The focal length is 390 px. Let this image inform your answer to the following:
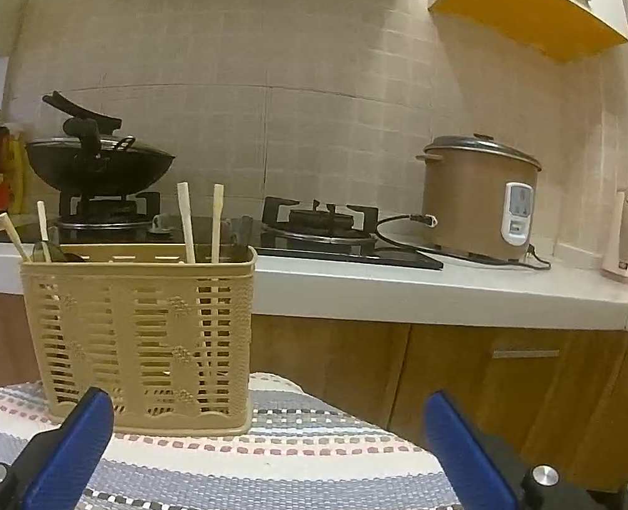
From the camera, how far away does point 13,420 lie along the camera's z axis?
0.242 m

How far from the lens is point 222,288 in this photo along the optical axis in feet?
0.855

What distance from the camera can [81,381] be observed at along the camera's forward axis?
0.255 metres

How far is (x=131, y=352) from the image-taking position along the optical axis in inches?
10.10

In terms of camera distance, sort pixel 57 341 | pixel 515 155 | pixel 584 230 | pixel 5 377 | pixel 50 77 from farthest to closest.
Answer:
1. pixel 584 230
2. pixel 50 77
3. pixel 515 155
4. pixel 5 377
5. pixel 57 341

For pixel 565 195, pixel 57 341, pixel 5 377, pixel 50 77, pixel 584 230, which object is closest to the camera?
pixel 57 341

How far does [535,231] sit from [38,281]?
4.235 ft

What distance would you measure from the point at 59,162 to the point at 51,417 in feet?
1.546

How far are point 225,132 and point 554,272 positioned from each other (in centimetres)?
85.4

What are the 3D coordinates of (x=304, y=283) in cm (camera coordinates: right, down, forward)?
(-1.0, 3.1, 42.3)

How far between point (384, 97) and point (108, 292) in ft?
3.090

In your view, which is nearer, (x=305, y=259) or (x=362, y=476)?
(x=362, y=476)

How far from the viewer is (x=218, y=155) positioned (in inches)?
37.69

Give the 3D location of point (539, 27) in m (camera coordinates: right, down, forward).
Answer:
(0.696, -0.694, 0.864)

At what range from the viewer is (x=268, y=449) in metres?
0.275

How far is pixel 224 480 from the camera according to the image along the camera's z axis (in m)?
0.234

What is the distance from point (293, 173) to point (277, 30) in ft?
1.339

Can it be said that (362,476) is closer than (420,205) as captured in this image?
Yes

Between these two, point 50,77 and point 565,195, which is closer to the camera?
point 50,77

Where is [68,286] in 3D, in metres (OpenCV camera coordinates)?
(-0.176, 0.020, 0.236)

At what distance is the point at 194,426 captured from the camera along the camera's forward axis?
0.917 feet

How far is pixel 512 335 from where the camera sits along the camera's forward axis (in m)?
0.497

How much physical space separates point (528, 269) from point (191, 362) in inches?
25.98
